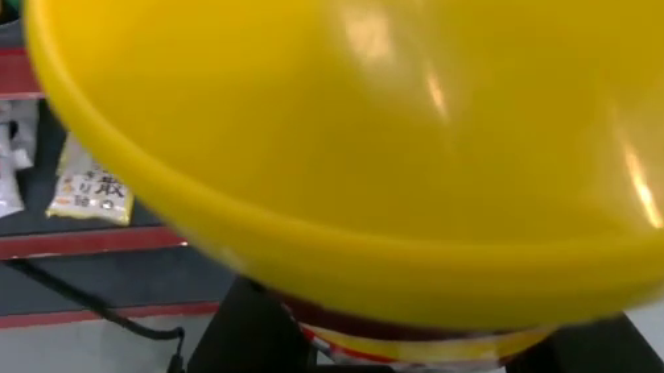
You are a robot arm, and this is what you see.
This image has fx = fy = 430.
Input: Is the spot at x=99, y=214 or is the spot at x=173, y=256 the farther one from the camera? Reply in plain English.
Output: Given the spot at x=99, y=214 and the spot at x=173, y=256, the farther one from the lens is the spot at x=173, y=256.
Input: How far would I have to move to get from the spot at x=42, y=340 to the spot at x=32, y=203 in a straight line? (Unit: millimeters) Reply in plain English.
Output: The real-world distance between the spot at x=42, y=340 and the spot at x=32, y=203 is approximately 556 mm.
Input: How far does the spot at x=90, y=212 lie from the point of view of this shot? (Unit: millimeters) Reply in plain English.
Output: The range from the camera to the spot at x=90, y=212 is 726 mm.
